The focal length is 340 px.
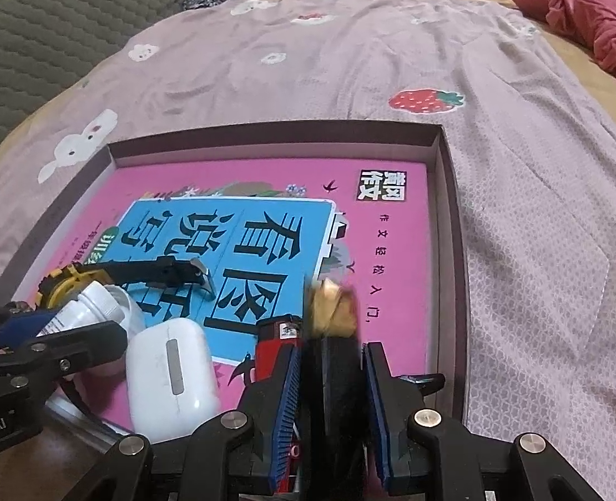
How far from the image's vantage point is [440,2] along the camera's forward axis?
558 millimetres

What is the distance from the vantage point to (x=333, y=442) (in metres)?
0.088

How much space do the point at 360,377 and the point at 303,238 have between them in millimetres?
108

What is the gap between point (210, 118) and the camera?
1.136 feet

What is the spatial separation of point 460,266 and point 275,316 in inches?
3.55

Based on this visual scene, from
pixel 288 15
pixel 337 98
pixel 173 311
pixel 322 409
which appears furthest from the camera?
pixel 288 15

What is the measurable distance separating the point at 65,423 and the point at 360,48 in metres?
0.491

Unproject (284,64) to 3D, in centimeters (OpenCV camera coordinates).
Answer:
(-3.4, -23.8, 39.5)

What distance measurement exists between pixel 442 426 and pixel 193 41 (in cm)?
71.7

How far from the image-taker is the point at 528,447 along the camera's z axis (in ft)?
0.185

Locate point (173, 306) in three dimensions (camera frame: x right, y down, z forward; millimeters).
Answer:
(-75, 30, 179)

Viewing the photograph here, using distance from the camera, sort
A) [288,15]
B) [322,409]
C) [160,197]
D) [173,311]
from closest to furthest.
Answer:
[322,409] → [173,311] → [160,197] → [288,15]

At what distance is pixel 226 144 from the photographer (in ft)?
0.858

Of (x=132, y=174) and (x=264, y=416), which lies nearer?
(x=264, y=416)

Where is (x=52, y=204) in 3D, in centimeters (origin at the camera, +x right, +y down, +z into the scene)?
(-22.2, -4.2, 23.5)

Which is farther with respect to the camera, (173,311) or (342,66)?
(342,66)

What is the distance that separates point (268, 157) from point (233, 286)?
11.9 cm

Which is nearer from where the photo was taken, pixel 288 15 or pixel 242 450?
pixel 242 450

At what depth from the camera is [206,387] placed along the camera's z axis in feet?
0.417

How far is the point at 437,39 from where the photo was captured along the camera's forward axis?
41.1 cm

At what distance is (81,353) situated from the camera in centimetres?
11.6

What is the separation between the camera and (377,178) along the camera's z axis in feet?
0.736

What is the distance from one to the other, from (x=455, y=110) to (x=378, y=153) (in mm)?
116
